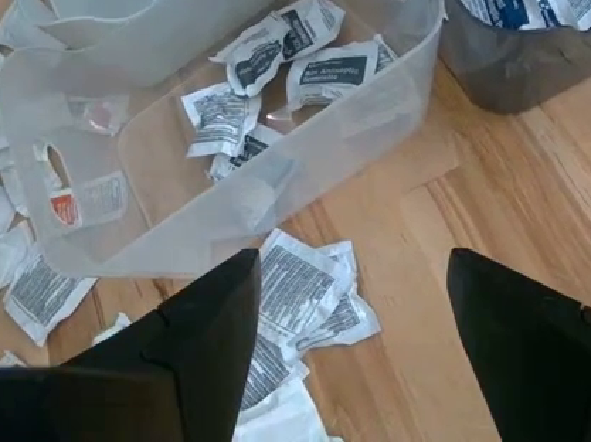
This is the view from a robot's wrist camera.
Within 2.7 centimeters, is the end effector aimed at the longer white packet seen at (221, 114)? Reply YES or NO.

NO

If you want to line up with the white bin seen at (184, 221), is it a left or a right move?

left

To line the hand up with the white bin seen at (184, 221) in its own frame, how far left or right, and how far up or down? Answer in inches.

left 2.5 inches; down 0.9 inches

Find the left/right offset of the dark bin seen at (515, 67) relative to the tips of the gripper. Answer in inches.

right 2.9 inches

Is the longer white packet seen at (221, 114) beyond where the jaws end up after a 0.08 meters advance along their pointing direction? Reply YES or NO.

YES

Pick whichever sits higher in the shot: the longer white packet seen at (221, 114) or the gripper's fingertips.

the longer white packet seen at (221, 114)

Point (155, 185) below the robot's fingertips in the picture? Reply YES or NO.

NO

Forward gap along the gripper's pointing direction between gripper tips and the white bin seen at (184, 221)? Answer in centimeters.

approx. 7.4 centimeters

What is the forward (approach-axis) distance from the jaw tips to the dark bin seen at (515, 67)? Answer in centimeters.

approx. 10.5 centimeters

